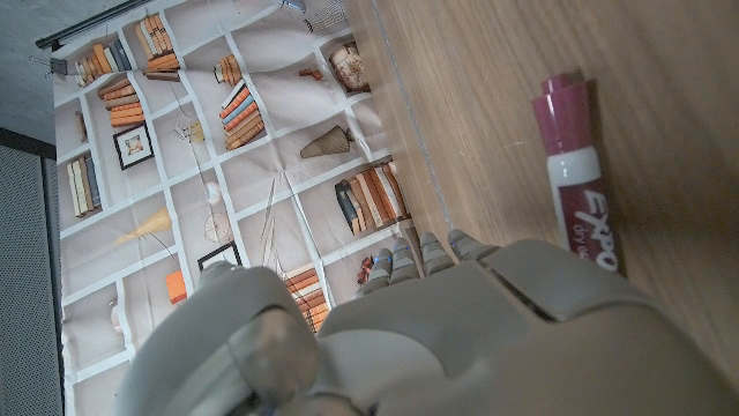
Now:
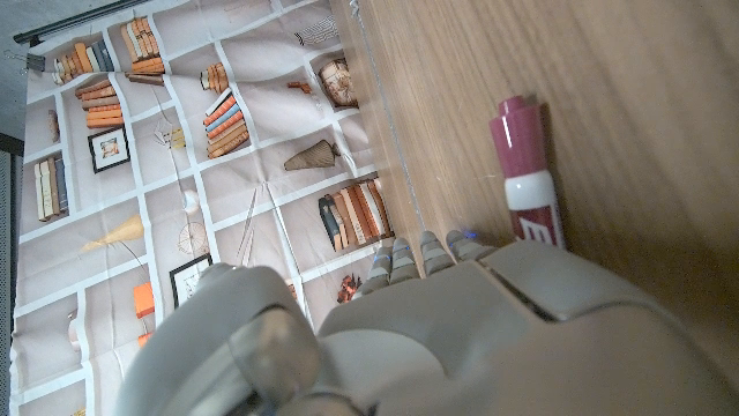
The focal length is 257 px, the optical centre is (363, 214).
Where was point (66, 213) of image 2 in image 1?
[99, 208]
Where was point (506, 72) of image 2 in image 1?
[536, 38]
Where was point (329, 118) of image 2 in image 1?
[342, 104]
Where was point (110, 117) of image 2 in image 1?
[132, 115]
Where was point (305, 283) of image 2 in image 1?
[326, 266]
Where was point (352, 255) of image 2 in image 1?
[370, 238]
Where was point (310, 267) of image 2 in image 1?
[329, 251]
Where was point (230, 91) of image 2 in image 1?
[243, 83]
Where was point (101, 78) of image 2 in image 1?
[120, 77]
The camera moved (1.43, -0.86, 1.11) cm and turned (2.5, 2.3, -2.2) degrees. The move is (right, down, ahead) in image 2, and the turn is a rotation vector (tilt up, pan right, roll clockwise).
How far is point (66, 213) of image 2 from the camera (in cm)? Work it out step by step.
Same point in image 1: (99, 208)
Lens distortion: small
Without the rotation = (99, 208) rotated by (-2.5, -2.3, 2.2) degrees = (77, 208)
Shift in x = 77 - 66 = 11 px
Pixels from centre = 77 - 363 = -286 px
Depth = (focal length * move right - pixels from centre * move ahead) / shift = (257 * 1.43 - (-286) * 1.11) / 11 = (367.51 - (-317.46)) / 11 = 684.97 / 11 = 62.3 cm
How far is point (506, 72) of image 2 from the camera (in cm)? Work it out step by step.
Same point in image 1: (536, 38)
Lens distortion: small, but non-square pixels can throw off triangulation
Estimated depth ≈ 11.6 cm
